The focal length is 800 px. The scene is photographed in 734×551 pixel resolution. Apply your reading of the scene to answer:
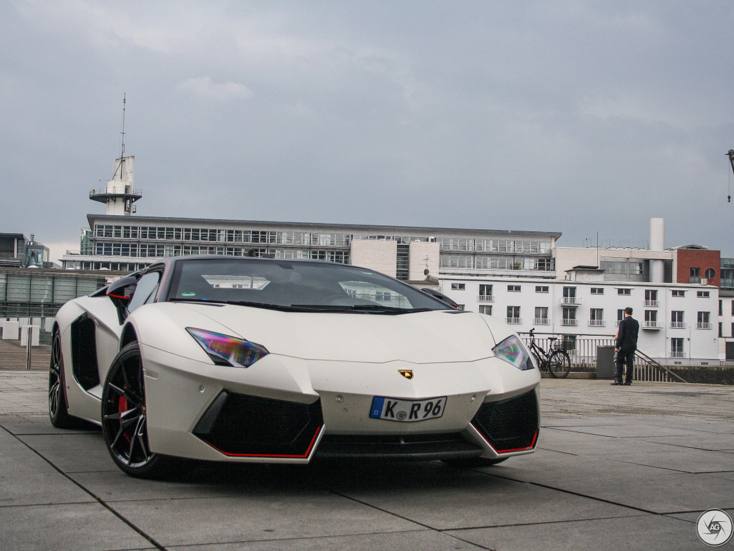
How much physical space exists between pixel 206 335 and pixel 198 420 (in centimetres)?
38

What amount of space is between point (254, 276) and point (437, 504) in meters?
1.80

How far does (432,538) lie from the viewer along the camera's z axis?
286 centimetres

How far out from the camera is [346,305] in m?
4.48

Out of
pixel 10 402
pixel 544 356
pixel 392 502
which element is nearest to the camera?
pixel 392 502

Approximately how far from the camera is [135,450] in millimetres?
3887

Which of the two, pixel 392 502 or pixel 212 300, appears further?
pixel 212 300

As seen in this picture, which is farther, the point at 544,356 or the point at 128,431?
the point at 544,356

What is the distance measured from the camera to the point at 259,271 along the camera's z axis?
186 inches

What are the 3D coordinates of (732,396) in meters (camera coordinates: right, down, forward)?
(5.82, 1.94, 12.73)

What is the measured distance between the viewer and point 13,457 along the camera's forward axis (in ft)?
14.6

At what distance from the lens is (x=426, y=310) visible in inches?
180

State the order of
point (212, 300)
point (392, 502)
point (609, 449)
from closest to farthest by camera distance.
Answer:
point (392, 502) < point (212, 300) < point (609, 449)

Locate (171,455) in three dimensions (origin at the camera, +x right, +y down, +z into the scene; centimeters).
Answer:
(-87, 80, 361)

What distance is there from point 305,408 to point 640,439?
353 cm

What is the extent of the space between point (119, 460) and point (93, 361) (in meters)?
1.37

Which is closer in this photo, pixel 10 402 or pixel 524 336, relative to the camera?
pixel 10 402

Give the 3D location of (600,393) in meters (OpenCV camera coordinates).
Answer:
(3.95, 1.98, 13.52)

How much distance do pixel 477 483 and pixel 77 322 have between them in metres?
3.01

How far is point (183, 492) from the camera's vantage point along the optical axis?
360 cm

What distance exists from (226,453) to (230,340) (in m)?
0.49

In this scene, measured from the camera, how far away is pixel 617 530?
118 inches

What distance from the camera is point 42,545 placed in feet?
8.73
